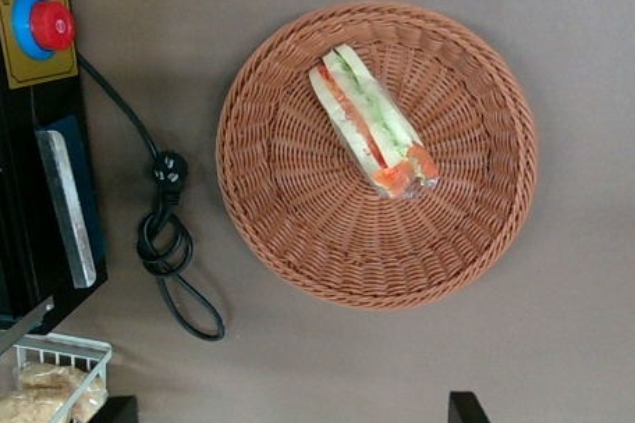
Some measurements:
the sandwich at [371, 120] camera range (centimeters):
44.2
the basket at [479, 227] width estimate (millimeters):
294
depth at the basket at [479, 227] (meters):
0.530
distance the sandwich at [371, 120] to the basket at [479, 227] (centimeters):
16.7
